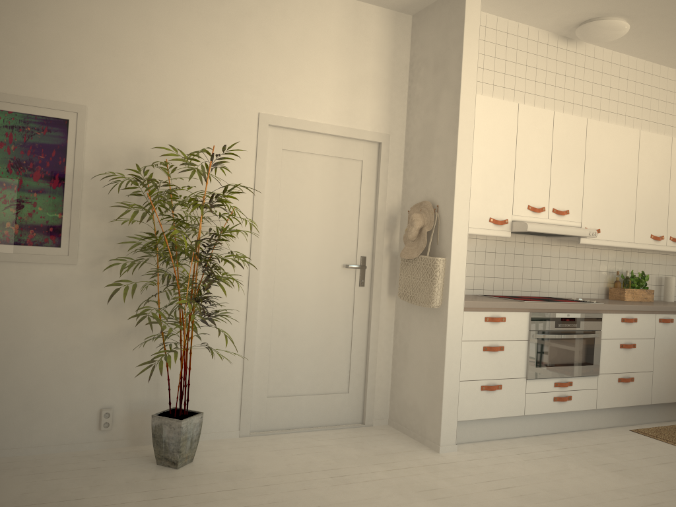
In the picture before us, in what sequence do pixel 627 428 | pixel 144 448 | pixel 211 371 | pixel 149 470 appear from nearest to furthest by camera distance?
pixel 149 470 < pixel 144 448 < pixel 211 371 < pixel 627 428

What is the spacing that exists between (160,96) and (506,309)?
8.35 feet

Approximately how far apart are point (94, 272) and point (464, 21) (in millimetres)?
2654

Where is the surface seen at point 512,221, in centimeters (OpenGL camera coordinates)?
(124, 20, -417)

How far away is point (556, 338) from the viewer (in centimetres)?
404

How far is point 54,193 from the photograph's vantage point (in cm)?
316

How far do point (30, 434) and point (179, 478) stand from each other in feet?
2.94

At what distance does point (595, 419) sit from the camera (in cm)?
431

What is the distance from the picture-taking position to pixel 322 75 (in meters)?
3.86

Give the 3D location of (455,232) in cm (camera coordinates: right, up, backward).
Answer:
(72, 11, -360)

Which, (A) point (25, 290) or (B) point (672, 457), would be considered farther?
(B) point (672, 457)

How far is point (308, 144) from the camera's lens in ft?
12.7

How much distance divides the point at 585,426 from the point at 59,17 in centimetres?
433

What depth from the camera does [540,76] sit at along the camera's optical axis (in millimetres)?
4260

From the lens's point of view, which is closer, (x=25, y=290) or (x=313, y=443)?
(x=25, y=290)

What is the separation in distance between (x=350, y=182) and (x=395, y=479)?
192 centimetres

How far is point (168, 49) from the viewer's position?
11.2ft

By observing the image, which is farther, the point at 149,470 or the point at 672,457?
the point at 672,457

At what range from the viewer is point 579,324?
4133 millimetres

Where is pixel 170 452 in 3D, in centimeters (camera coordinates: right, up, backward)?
(-88, -106, -306)

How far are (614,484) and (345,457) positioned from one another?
4.89 ft

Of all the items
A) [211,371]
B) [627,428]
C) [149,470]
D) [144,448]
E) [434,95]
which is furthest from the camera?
[627,428]

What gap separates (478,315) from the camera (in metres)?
3.76
